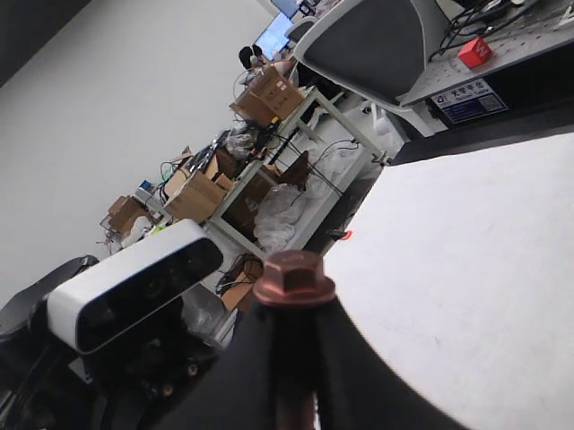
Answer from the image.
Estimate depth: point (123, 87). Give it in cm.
349.4 cm, roughly.

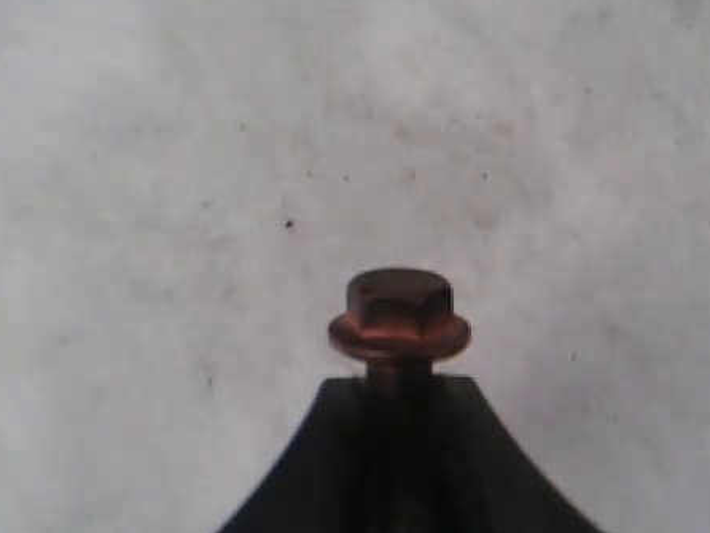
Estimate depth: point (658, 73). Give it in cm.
26.3 cm, roughly.

